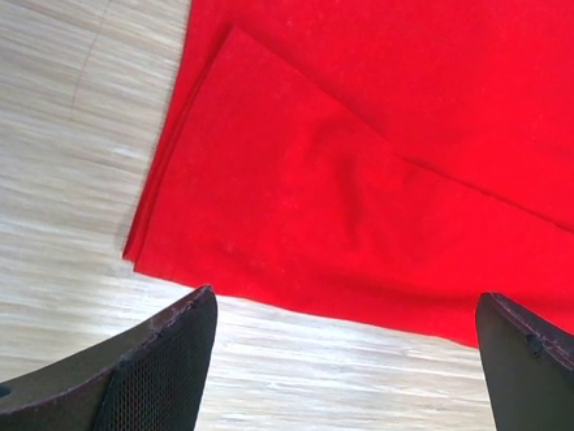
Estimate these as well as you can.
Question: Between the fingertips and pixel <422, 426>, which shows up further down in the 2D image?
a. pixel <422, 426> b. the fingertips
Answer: a

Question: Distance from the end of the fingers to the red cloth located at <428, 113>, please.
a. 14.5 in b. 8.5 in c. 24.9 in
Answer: b

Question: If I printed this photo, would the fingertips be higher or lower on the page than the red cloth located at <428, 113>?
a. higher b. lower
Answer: b

